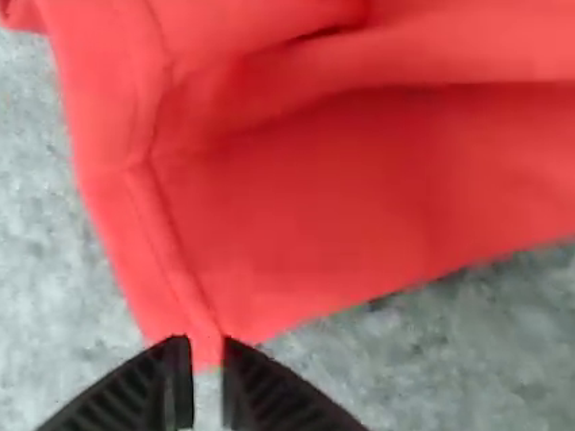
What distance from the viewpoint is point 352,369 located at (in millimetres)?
156

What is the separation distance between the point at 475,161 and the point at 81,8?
9.7 cm

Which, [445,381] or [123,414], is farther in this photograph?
[445,381]

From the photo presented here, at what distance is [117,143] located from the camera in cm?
14.7

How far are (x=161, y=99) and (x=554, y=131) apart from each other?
0.289 ft

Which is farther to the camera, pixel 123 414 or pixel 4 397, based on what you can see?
pixel 4 397

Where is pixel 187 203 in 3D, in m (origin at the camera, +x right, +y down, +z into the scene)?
(-0.025, -0.003, 0.154)

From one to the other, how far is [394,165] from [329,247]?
25 mm

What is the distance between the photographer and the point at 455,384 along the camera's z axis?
0.16m

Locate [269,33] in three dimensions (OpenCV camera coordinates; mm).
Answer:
(-4, -41, 141)

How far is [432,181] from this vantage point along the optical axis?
0.15 metres

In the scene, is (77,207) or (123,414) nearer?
(123,414)

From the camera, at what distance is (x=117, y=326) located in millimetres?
156

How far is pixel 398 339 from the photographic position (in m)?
0.15

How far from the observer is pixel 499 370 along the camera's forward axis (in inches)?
6.14

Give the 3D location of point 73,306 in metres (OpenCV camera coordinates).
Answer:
(-0.056, 0.024, 0.156)

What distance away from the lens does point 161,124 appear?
0.14 metres

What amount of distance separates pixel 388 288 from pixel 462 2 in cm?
6.7

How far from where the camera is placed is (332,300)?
0.15m

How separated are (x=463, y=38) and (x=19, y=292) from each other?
125mm
